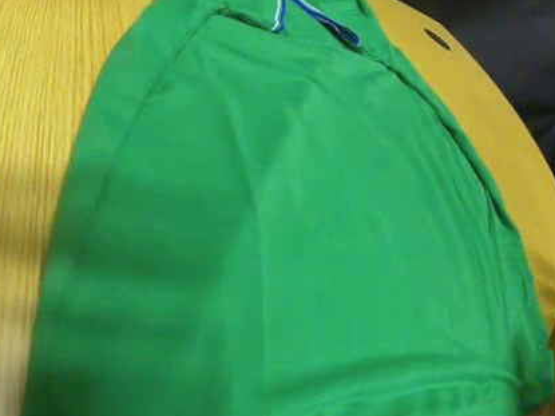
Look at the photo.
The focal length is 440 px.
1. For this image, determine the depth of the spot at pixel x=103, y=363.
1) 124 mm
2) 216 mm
1) 124 mm
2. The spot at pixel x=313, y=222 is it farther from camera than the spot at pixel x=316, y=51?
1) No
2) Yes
1) No
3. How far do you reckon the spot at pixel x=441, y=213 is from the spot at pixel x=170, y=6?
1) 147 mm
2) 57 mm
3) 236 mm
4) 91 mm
3) 236 mm
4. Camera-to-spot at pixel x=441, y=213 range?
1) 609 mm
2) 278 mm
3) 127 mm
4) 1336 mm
2) 278 mm
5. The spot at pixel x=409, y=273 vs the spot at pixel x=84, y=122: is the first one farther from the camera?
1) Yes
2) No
1) Yes
